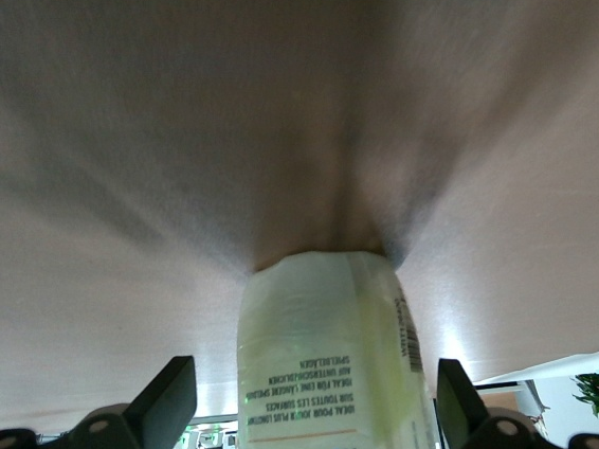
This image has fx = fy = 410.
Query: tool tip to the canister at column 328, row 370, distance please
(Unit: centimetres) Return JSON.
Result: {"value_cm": 3.5}
